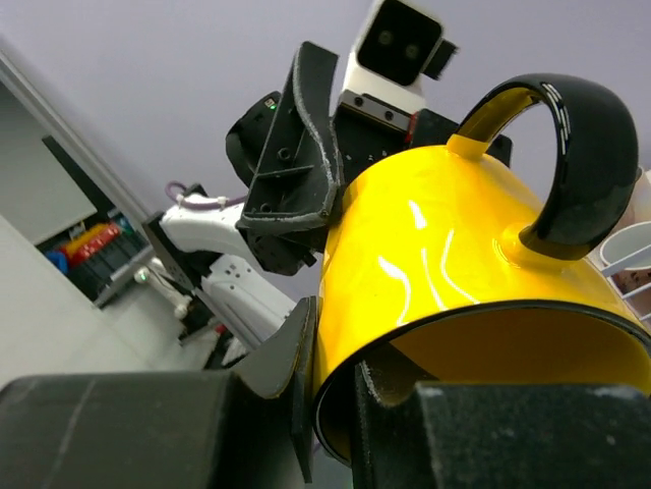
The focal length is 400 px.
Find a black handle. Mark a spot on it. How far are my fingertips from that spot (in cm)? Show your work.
Where the fingertips would meet: at (329, 299), depth ≈ 14.9 cm
Black handle: at (580, 153), depth ≈ 7.7 cm
Ahead = object depth − fingertip depth = 7.7 − 14.9 = -7.2 cm
Right of the fingertips ≈ 4.9 cm
Down from the fingertips ≈ -3.7 cm
Distance = √(ahead² + right² + down²) = √((-7.2)² + 4.9² + (-3.7)²) = 9.5 cm
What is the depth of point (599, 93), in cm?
7.9
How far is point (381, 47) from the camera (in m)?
0.232
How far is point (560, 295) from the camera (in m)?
0.084
